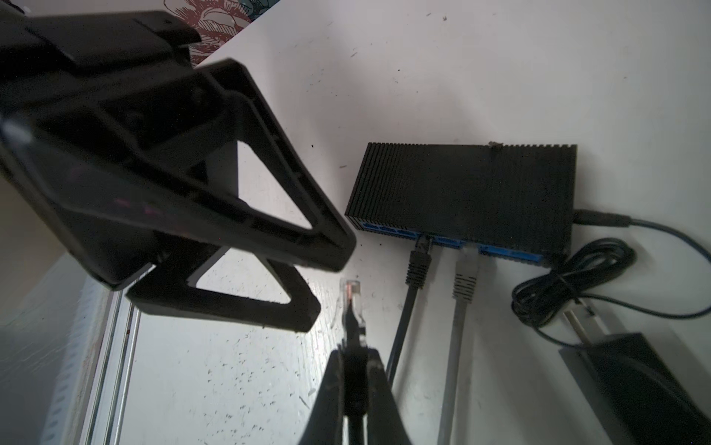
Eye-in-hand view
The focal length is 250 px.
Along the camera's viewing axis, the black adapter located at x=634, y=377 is 10.0 centimeters out.
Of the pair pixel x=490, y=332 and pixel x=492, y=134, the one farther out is pixel x=492, y=134.
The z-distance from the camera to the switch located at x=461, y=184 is 16.8 centimeters.
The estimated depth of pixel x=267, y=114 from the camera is 9.3 centimeters.
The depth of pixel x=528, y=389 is 13.6 centimeters.
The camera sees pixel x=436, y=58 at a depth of 25.7 centimeters.
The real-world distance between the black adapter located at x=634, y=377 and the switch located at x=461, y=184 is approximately 11.3 centimeters.
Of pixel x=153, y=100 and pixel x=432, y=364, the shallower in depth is pixel x=153, y=100.
